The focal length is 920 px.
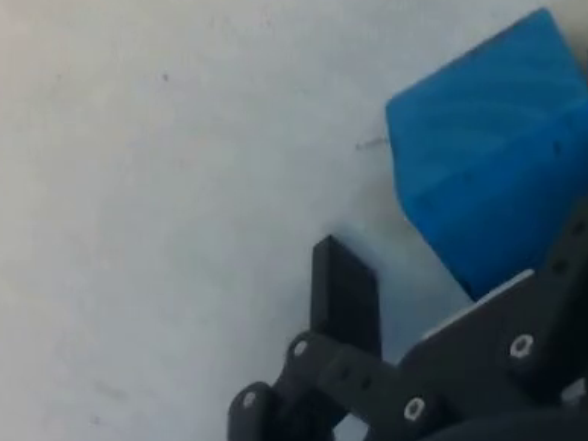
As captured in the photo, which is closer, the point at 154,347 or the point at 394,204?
the point at 394,204

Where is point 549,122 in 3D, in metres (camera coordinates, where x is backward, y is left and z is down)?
(-0.203, -0.056, -0.022)

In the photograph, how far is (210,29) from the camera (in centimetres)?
24.1

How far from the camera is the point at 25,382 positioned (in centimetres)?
31.2

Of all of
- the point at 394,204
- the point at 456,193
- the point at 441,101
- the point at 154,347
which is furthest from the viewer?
the point at 154,347

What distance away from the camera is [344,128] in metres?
0.26

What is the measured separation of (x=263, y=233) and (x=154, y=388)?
0.08 m

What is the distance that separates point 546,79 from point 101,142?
0.12 meters

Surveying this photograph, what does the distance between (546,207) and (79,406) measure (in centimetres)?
18.3

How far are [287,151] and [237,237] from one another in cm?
3.4

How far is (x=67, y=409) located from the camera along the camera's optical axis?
320mm

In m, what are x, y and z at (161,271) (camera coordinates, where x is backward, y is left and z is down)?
(-0.285, 0.040, 0.016)

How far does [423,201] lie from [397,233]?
0.215 feet

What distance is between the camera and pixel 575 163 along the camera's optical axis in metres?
0.21

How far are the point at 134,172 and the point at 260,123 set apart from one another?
0.04m

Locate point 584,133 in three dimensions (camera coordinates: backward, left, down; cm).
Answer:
(-20.2, -6.4, -1.9)

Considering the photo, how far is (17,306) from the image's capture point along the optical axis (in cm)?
29.3

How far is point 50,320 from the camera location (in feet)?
0.97

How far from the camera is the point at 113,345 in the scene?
30.3 cm

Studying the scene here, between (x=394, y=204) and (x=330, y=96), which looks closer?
(x=330, y=96)

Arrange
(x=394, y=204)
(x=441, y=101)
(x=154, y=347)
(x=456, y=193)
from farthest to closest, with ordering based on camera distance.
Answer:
1. (x=154, y=347)
2. (x=394, y=204)
3. (x=441, y=101)
4. (x=456, y=193)

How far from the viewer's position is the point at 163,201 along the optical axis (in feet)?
0.89

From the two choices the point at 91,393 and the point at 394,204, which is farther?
the point at 91,393
